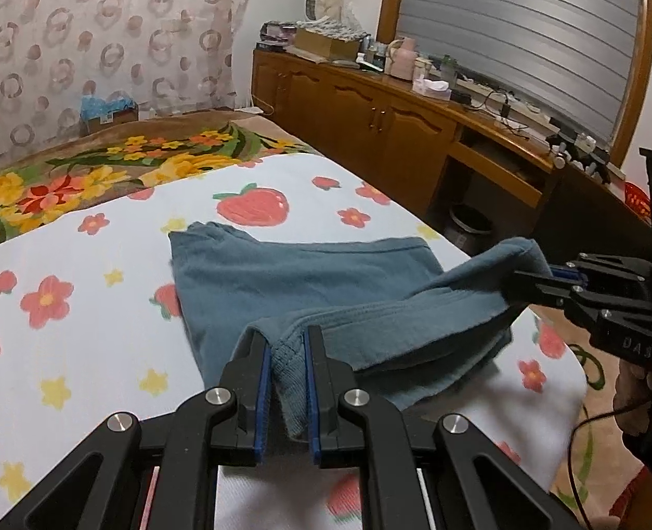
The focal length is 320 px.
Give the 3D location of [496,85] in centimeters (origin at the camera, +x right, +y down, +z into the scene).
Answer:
(88.6, -87.9, 125.7)

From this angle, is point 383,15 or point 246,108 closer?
point 383,15

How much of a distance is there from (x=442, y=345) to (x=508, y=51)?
5.503 ft

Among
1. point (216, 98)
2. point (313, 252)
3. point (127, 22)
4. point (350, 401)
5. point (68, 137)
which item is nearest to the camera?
point (350, 401)

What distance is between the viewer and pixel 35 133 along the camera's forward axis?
1.131 m

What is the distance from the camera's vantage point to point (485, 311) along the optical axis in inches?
6.74

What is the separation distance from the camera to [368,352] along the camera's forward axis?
5.29 inches

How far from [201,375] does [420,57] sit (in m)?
1.771

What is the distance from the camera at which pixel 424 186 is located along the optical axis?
1354mm

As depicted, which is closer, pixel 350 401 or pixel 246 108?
pixel 350 401

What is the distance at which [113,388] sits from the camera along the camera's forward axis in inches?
6.16

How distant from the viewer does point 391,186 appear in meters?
1.488

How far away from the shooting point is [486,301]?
0.577ft

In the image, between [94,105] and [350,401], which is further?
[94,105]

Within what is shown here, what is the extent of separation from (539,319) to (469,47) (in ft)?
5.335

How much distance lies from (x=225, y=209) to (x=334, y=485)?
26.2 cm

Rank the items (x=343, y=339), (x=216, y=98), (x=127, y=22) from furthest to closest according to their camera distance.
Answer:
(x=216, y=98)
(x=127, y=22)
(x=343, y=339)

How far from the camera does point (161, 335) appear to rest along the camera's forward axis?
195 mm

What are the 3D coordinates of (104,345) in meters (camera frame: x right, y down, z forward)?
(-0.148, 0.056, 0.174)

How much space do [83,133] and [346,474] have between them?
1957 millimetres

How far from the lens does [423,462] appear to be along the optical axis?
68 mm

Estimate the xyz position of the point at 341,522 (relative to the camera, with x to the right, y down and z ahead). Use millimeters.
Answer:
(14, 139, 133)

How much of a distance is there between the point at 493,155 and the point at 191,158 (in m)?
1.137
